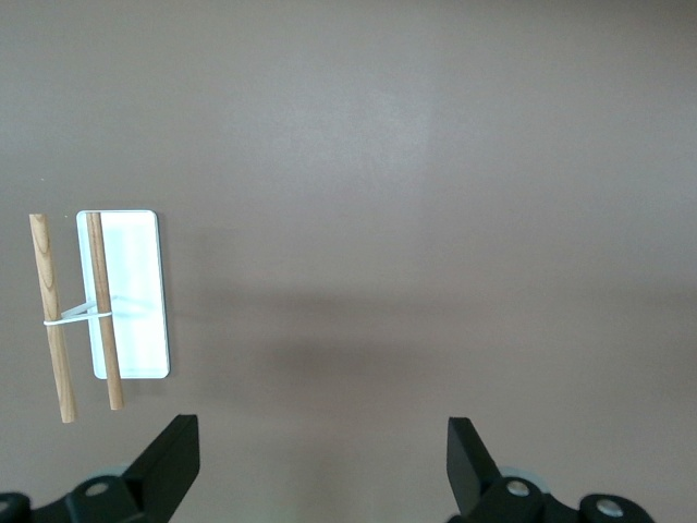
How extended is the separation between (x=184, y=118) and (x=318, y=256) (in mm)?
253

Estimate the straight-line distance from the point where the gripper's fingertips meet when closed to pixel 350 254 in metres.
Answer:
0.424

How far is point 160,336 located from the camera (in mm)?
594

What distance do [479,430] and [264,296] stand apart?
37.1 cm

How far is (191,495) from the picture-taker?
2.068ft

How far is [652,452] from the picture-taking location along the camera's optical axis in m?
0.628

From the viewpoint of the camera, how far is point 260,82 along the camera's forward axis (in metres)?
0.546

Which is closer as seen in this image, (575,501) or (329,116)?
(329,116)

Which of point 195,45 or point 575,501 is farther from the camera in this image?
point 575,501

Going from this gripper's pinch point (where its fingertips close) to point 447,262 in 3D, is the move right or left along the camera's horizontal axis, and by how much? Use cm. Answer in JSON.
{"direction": "right", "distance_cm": 14.2}

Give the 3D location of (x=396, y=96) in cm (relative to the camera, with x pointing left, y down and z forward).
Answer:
(-5.9, -22.2, 55.0)

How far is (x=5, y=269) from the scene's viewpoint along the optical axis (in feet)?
1.899

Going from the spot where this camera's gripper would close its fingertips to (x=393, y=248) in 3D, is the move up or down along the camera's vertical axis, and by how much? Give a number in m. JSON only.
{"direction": "up", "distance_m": 0.086}

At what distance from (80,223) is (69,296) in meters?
0.106

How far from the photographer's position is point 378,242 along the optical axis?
0.579 meters

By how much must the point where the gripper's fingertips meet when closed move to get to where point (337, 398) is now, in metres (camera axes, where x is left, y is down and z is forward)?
(0.011, 0.129, 0.448)

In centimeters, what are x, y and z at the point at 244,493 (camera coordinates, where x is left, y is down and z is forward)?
(16.2, 34.1, 63.1)

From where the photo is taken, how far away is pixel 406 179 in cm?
56.6

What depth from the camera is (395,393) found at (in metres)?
0.612

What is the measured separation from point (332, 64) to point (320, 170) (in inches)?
5.34

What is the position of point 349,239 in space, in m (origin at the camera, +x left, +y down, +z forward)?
(0.004, -0.037, 0.578)

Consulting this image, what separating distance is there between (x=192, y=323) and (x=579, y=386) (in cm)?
56.7

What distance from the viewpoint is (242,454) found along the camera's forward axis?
62.3cm

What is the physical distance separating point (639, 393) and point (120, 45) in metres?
0.868
